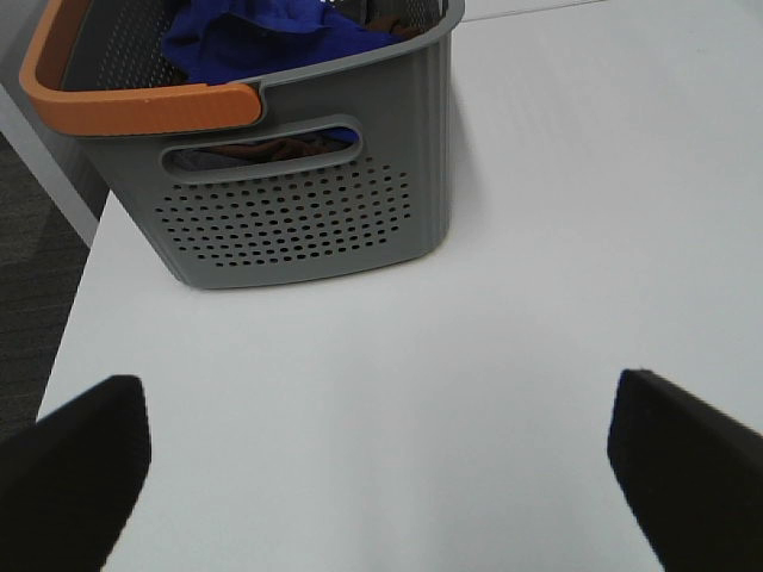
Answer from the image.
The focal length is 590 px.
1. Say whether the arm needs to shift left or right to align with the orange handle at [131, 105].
left
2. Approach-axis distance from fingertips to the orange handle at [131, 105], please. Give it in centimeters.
22.0 cm
